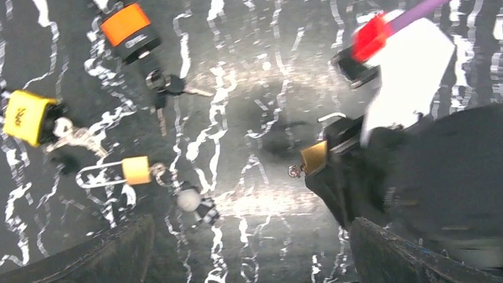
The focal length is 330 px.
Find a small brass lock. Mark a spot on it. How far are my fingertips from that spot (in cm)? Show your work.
Where the fingertips would meet: pixel (250, 223), depth ~ 14.9 cm
Small brass lock: pixel (127, 171), depth ~ 36.8 cm
Ahead = object depth - fingertip depth = 36.8 - 14.9 = 21.9 cm
Right of the fingertips ~ -13.9 cm
Down from the fingertips ~ -3.1 cm
Total distance = sqrt(ahead**2 + right**2 + down**2) = sqrt(21.9**2 + (-13.9)**2 + (-3.1)**2) = 26.1 cm
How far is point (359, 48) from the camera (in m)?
0.189
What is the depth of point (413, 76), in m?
0.189
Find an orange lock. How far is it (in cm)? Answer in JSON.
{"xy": [131, 30], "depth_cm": 33.5}
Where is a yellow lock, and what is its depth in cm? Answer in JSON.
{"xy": [29, 117], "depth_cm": 32.7}
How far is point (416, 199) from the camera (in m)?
0.133
